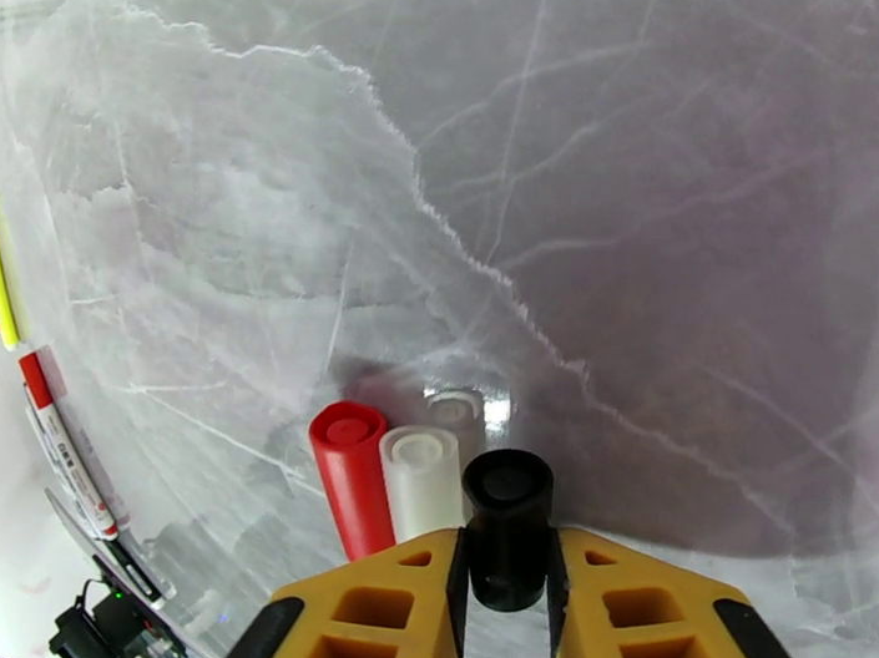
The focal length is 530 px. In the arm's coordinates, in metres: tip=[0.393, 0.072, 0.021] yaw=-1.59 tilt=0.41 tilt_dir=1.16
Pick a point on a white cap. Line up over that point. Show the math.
White cap: pixel (419, 482)
Going straight down, the gripper lands at: (516, 549)
Gap right in the picture: about -0.019 m
Gap up in the picture: about 0.011 m
Picture right, in the arm's axes = (cos(yaw), sin(yaw)) = (cos(-1.59), sin(-1.59)) = (-0.019, -1.000)
Picture up, in the arm's axes = (-sin(yaw), cos(yaw)) = (1.000, -0.019)
Move = gap right * picture right + gap up * picture up = -0.019 * (-0.019, -1.000) + 0.011 * (1.000, -0.019) = (0.011, 0.019) m
New position = tip + move = (0.393, 0.072) + (0.011, 0.019) = (0.404, 0.091) m
Length of the move = sqrt(0.011^2 + 0.019^2) = 0.022 m
Lined up already (within 0.02 m)? 0.022 >= 0.02, so no
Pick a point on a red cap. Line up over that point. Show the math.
Red cap: pixel (352, 482)
Going straight down, the gripper lands at: (516, 549)
Gap right in the picture: about -0.034 m
Gap up in the picture: about 0.007 m
Picture right, in the arm's axes = (cos(yaw), sin(yaw)) = (cos(-1.59), sin(-1.59)) = (-0.019, -1.000)
Picture up, in the arm's axes = (-sin(yaw), cos(yaw)) = (1.000, -0.019)
Move = gap right * picture right + gap up * picture up = -0.034 * (-0.019, -1.000) + 0.007 * (1.000, -0.019) = (0.008, 0.034) m
New position = tip + move = (0.393, 0.072) + (0.008, 0.034) = (0.401, 0.106) m
Length of the move = sqrt(0.008^2 + 0.034^2) = 0.035 m
Lined up already (within 0.02 m)? 0.035 >= 0.02, so no
